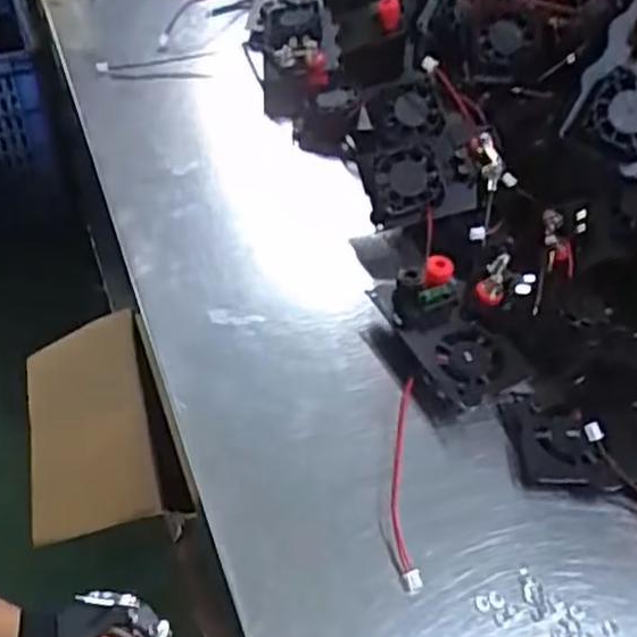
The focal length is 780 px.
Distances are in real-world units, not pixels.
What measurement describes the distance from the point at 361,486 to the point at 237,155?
0.282m

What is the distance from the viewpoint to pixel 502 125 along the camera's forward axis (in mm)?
512

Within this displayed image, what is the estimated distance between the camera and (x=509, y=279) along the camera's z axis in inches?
18.24

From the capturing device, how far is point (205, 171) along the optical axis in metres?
0.544

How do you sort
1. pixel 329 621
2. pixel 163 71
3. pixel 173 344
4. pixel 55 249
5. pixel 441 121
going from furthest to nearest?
pixel 55 249
pixel 163 71
pixel 441 121
pixel 173 344
pixel 329 621

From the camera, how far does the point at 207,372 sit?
0.443m

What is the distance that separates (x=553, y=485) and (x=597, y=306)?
0.371 ft

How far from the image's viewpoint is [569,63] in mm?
521

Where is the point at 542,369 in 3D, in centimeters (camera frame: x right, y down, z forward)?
(12.1, 2.8, 43.6)

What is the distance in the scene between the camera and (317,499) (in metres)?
0.392

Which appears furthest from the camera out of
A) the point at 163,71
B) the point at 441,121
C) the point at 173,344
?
the point at 163,71

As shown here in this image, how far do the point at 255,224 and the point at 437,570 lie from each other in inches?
11.55

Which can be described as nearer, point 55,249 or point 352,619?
point 352,619

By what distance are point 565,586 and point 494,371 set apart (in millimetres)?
117

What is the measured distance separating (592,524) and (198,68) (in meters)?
0.435

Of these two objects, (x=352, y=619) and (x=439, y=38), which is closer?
(x=352, y=619)

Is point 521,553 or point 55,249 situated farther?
point 55,249

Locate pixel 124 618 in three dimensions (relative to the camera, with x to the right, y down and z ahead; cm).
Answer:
(-7.8, 12.1, 30.3)

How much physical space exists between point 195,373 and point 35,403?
0.630m

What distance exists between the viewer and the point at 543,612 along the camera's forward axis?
366 millimetres

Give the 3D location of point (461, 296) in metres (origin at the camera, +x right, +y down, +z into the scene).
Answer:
(0.081, -0.012, 0.456)

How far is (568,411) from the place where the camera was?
0.425 meters

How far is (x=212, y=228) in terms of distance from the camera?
1.647 ft
